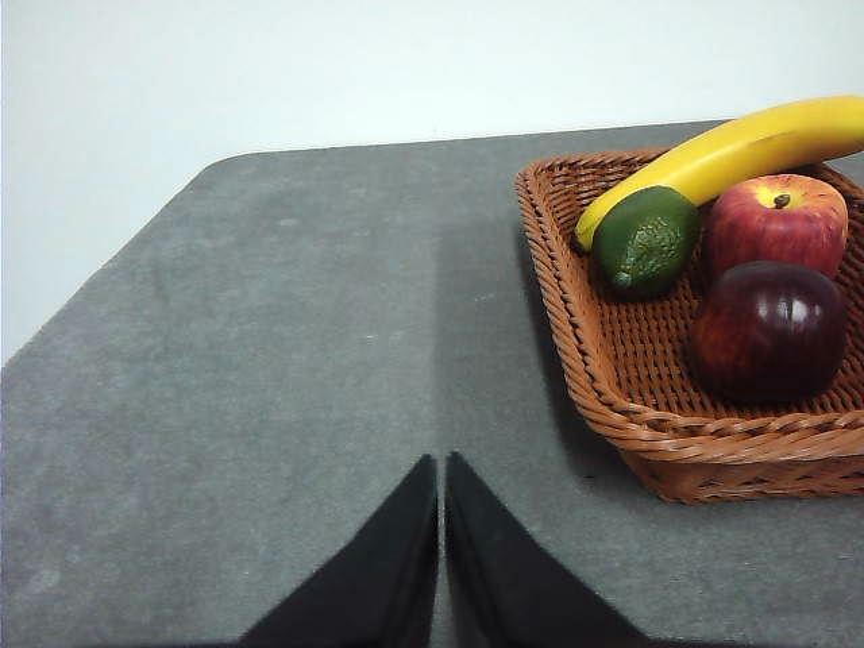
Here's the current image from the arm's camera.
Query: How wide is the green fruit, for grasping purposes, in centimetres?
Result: 5.2 cm
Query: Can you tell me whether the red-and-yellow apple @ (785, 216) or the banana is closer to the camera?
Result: the red-and-yellow apple
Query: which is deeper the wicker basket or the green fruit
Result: the green fruit
